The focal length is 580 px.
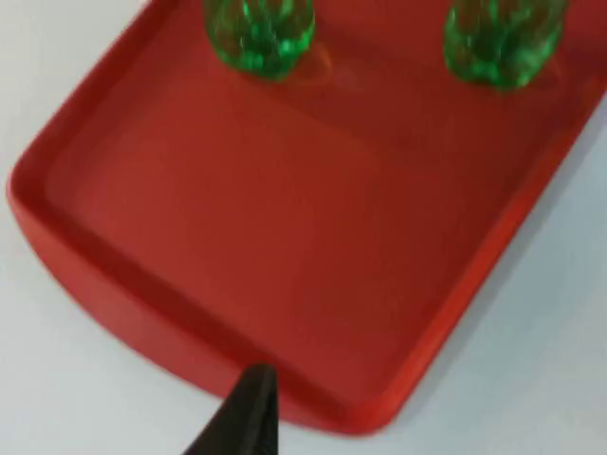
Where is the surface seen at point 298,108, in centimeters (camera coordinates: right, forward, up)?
(-0.2, 34.0, 8.0)

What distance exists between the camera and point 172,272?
321 mm

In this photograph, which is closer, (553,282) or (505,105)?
(553,282)

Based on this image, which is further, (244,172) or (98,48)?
(98,48)

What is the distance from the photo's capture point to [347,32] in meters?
0.349

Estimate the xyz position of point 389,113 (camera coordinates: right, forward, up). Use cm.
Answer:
(5.0, 33.3, 7.5)

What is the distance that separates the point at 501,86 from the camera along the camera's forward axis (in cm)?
32.8

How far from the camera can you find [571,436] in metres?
0.282

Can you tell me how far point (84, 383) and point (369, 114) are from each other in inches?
8.53

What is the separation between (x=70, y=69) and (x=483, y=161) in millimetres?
255

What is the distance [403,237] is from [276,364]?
0.096 m

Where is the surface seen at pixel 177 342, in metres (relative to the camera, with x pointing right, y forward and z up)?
(-0.065, 0.304, -0.052)

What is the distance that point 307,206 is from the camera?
323 millimetres

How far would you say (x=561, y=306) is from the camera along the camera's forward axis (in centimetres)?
29.9

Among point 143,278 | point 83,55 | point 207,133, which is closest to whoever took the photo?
point 143,278

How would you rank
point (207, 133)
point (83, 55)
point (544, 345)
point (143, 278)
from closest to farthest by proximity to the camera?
point (544, 345), point (143, 278), point (207, 133), point (83, 55)

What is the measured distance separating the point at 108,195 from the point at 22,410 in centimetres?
12.6

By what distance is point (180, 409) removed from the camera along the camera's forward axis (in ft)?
0.996

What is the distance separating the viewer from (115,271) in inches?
12.55

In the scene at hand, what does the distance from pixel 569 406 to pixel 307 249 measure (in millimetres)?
152

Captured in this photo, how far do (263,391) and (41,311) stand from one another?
0.263m

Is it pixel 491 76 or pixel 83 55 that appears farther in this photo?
pixel 83 55

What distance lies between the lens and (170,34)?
14.19 inches
